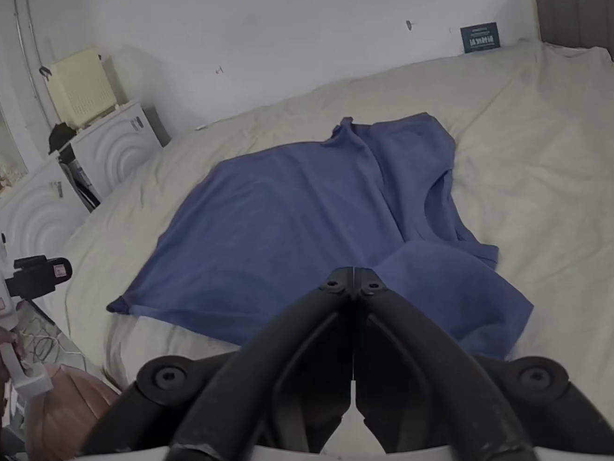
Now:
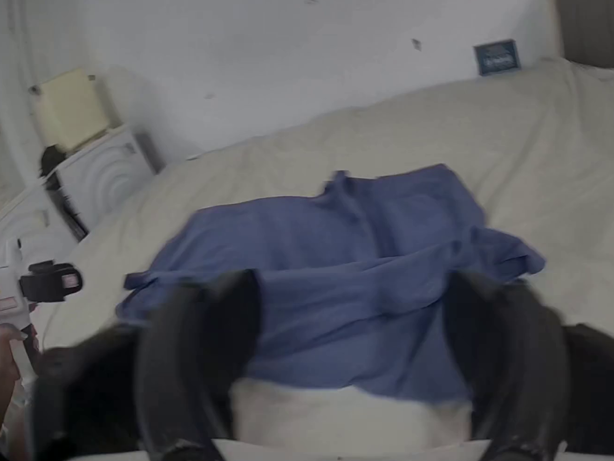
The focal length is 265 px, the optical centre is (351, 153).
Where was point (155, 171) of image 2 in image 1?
[163, 143]
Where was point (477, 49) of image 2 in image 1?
[463, 30]
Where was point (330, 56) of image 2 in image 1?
[331, 34]
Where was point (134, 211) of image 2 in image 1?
[151, 174]
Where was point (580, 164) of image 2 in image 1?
[532, 113]
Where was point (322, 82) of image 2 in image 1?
[323, 57]
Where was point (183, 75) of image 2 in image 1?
[193, 51]
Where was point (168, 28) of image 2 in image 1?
[179, 8]
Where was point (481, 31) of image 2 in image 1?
[467, 15]
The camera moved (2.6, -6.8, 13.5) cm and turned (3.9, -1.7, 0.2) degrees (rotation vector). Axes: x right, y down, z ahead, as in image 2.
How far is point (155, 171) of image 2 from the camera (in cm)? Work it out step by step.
In image 1: (163, 143)
Lens distortion: too large to triangulate
Estimated depth ~ 137.3 cm
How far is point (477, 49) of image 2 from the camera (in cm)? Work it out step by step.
In image 1: (463, 30)
Lens distortion: too large to triangulate
Estimated depth ~ 90.9 cm
